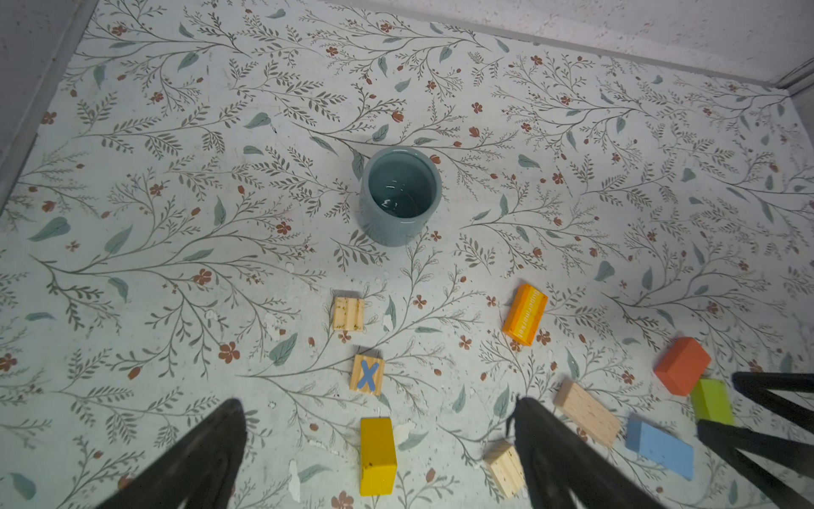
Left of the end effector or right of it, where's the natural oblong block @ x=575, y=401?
Going by the photo, right.
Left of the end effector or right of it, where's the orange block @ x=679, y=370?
Going by the photo, right.
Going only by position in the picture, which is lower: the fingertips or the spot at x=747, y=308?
In the picture, the fingertips appear lower than the spot at x=747, y=308.
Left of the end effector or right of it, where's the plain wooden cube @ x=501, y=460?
Going by the photo, right.
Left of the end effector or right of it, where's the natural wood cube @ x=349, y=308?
Going by the photo, left.
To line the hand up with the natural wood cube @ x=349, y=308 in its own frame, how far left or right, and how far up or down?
The alignment correction needed for the natural wood cube @ x=349, y=308 in the gripper's own frame is 3.2 cm left and 8.9 cm down.
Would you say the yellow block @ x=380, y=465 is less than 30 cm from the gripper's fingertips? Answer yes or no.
yes
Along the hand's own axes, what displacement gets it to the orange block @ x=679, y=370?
The hand-frame displacement from the fingertips to the orange block @ x=679, y=370 is 33.6 cm right, 16.6 cm down and 16.6 cm forward.
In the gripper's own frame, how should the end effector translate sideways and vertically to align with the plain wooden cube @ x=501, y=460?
Move the gripper 11.4 cm right and 19.6 cm down.
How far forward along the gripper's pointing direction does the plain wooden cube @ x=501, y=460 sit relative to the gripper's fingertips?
9.5 cm forward.
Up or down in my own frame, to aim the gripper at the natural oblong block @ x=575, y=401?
Move down.
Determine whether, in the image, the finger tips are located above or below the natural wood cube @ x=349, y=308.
The finger tips appear below the natural wood cube @ x=349, y=308 in the image.
